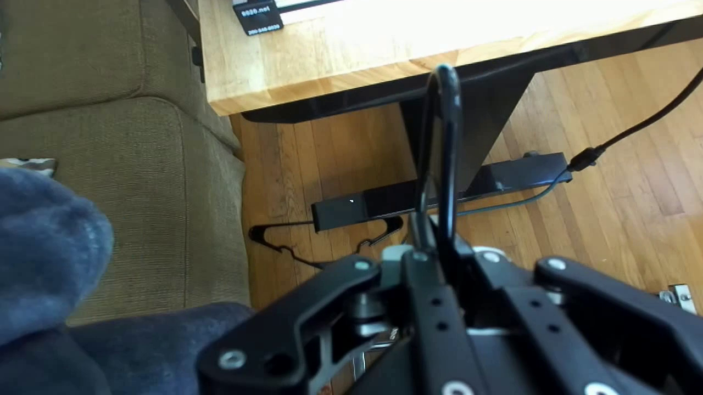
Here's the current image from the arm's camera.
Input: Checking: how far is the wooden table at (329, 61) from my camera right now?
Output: Approximately 15in.
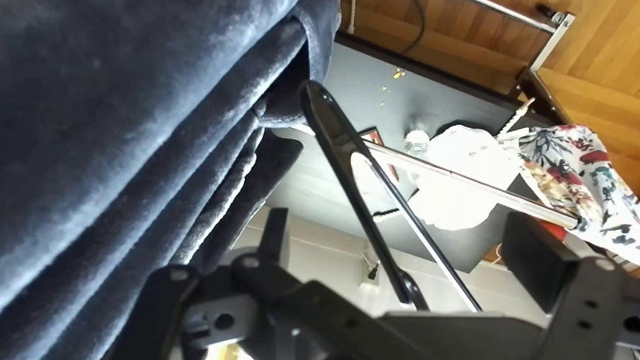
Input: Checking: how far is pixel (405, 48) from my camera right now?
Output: Approximately 52in.
